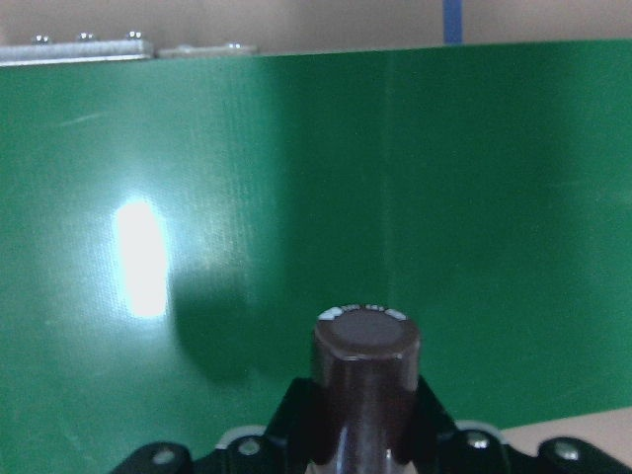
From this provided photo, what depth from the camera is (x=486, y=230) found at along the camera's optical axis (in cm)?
18.1

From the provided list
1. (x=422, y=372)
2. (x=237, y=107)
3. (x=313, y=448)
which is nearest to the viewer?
(x=313, y=448)

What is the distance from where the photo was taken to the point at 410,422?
0.429ft

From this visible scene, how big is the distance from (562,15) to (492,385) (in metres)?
0.193

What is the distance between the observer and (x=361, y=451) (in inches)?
4.77

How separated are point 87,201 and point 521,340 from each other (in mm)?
175

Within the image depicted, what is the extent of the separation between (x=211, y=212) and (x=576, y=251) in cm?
14.7

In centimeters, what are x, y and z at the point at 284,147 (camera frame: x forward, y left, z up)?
(16.3, 1.3, 3.2)

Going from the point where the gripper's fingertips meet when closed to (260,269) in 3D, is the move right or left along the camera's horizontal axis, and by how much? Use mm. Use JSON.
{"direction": "left", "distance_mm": 34}

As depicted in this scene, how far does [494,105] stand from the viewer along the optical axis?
0.173 metres

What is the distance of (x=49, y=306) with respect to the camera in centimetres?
15.8

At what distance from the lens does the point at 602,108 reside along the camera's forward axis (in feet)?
0.590

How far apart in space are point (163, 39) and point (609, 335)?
0.239 meters

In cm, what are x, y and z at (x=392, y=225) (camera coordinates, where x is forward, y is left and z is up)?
(17.4, -2.7, 0.4)

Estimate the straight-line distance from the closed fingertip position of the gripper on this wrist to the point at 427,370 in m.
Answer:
0.040

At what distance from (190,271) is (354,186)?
0.067 metres

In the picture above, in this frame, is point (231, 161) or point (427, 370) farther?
point (427, 370)

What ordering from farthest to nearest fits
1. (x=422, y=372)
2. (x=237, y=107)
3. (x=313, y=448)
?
(x=422, y=372), (x=237, y=107), (x=313, y=448)

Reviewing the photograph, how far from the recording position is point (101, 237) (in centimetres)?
15.7

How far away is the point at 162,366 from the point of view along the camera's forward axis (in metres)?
0.168

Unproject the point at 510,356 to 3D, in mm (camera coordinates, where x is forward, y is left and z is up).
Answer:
(190, -79, -50)

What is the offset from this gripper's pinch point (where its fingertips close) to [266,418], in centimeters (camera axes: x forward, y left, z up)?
(1.7, 3.3, -1.2)

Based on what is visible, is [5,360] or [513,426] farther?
[513,426]

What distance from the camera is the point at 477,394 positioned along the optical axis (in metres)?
0.190

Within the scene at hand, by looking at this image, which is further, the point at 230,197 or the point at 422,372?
the point at 422,372

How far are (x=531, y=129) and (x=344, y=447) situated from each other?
5.32 inches

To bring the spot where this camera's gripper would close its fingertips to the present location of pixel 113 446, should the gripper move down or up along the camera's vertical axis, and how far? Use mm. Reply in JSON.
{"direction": "down", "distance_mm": 20}
